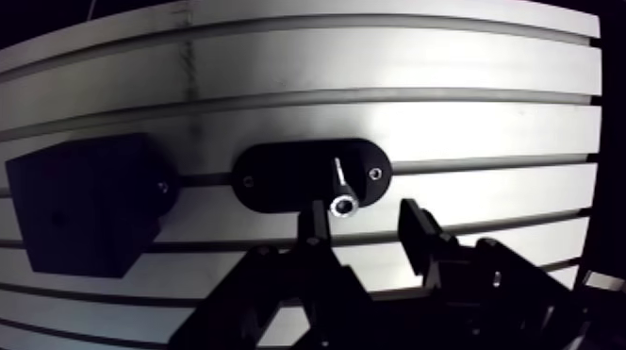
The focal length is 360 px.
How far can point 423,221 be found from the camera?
152 mm

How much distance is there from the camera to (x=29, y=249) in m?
0.17

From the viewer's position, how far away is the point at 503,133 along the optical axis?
0.24m

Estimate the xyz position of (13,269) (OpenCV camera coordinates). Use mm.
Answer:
(-290, 92, 253)

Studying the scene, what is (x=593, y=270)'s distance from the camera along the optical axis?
0.28 metres

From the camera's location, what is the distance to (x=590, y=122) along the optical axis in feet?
0.79

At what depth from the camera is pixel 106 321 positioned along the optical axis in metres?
0.27

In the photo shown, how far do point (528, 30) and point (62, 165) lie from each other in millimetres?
328

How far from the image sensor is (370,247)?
0.841 feet

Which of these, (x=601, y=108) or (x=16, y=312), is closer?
(x=601, y=108)

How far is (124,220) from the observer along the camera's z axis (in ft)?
0.63

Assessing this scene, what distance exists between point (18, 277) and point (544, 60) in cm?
50.3

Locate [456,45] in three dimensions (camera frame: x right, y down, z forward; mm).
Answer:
(99, -88, 223)

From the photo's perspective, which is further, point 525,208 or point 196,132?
point 525,208

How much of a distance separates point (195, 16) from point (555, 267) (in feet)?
1.20

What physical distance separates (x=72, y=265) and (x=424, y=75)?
25.5 centimetres

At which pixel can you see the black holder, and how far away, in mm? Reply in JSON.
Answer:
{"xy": [280, 176], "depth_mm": 229}
